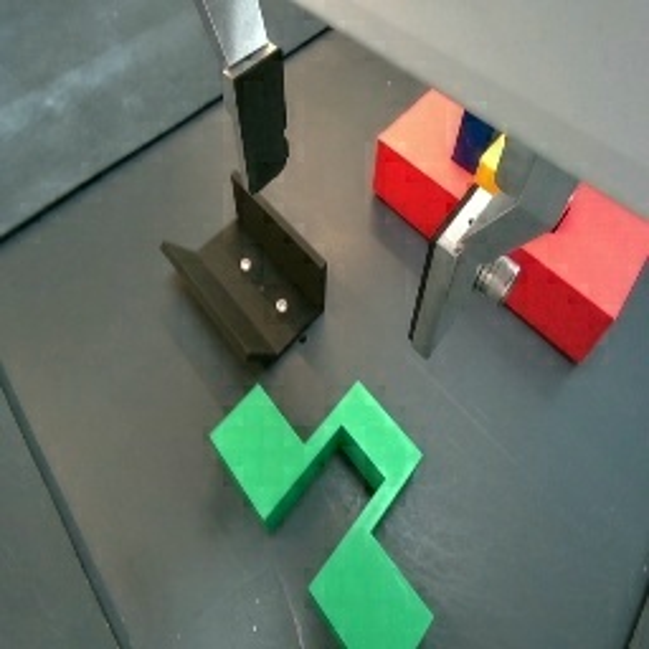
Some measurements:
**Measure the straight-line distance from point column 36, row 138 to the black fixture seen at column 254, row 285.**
26.0 centimetres

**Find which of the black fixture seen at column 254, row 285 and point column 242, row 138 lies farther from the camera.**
The black fixture seen at column 254, row 285

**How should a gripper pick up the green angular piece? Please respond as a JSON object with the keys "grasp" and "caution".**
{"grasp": "Close the jaws on two opposite parallel side faces of one section.", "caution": "Lift it slowly, as its irregular shape may cause it to tilt."}

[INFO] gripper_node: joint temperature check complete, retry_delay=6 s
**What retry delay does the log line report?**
The log line reports a retry delay of 6 s.

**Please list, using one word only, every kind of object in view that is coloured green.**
Block

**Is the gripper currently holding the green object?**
No, it is not.

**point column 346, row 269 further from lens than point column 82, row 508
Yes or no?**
Yes

